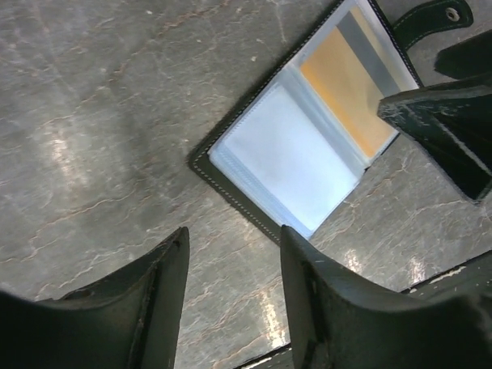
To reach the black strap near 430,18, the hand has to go right.
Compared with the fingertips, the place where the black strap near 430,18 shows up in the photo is higher.
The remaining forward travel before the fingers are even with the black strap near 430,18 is 12.9 centimeters.
